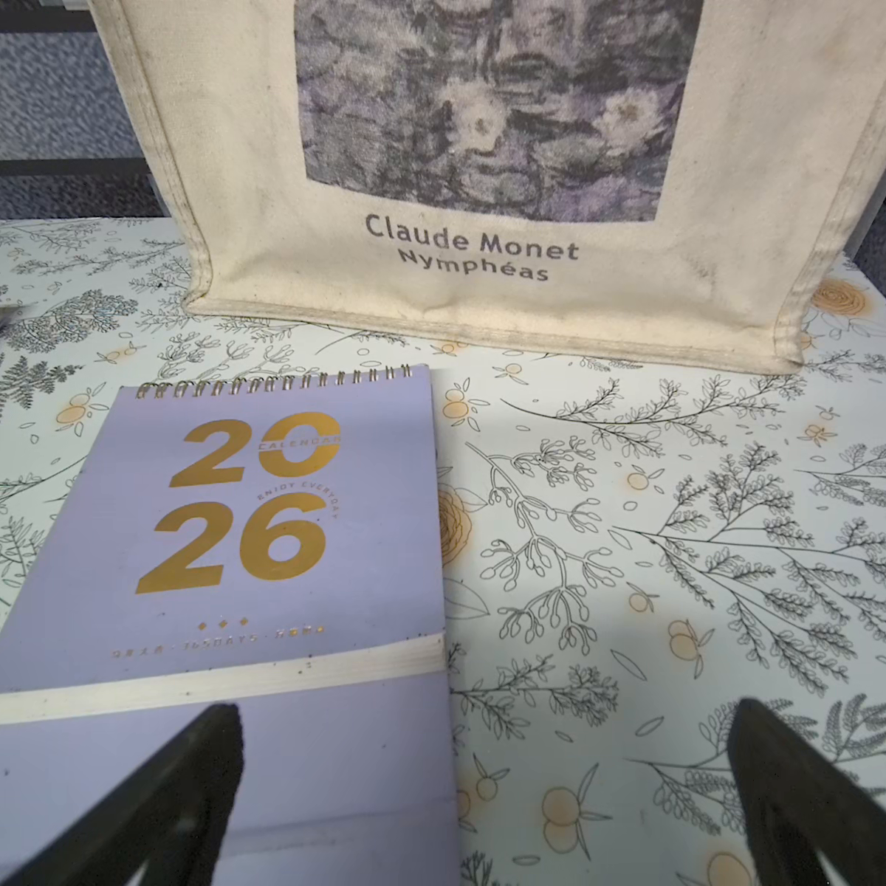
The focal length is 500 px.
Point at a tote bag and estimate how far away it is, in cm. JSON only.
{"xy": [576, 176], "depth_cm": 22.0}
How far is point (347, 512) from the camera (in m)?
0.197
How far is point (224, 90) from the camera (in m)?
0.242
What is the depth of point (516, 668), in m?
0.172
